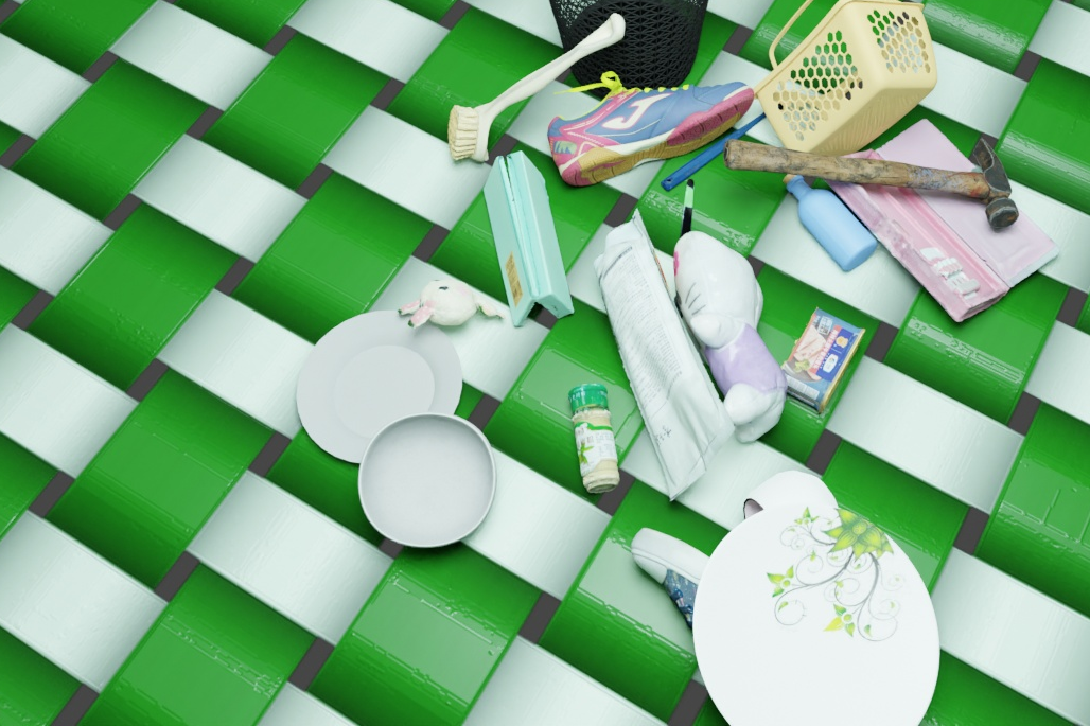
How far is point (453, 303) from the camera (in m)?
1.021
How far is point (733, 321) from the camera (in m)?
0.955
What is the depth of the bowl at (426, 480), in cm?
96.5
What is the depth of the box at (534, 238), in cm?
108.0
